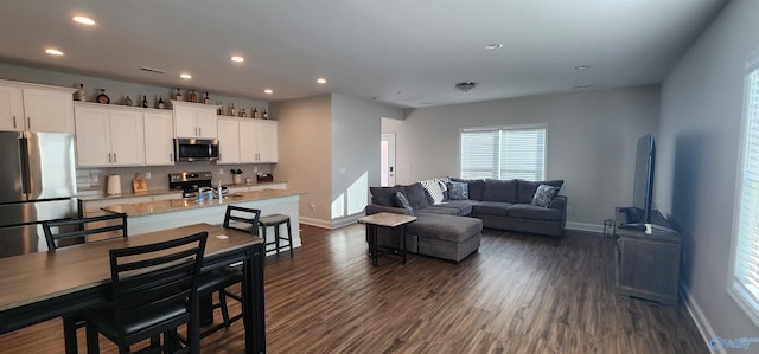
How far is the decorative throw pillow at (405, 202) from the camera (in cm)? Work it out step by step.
Endpoints: (397, 191), (411, 214)
Physical span ≈ 41.8 cm
Span in pixels = √((411 − 397)² + (214 − 191)²) = 27 px
Focal length ≈ 330 px
Depth = focal length × physical span ÷ span in pixels = 330 × 41.8 ÷ 27 = 510.9 cm
